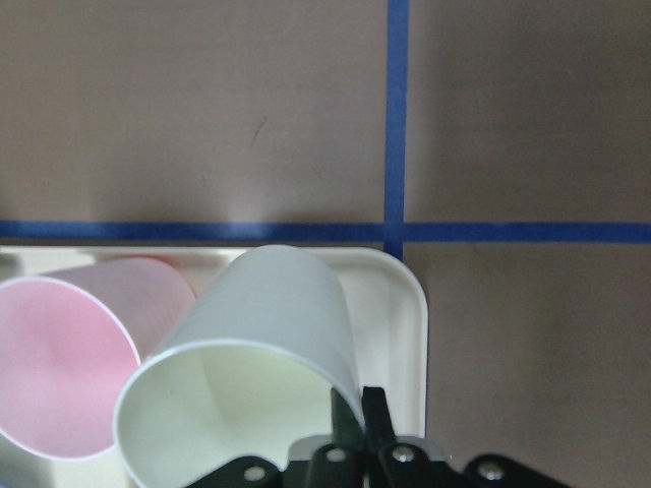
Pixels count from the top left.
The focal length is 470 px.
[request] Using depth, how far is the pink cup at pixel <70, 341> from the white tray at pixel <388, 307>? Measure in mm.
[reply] 159 millimeters
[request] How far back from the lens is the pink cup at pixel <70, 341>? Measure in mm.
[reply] 231 millimeters
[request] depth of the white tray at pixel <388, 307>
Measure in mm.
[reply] 245 millimeters
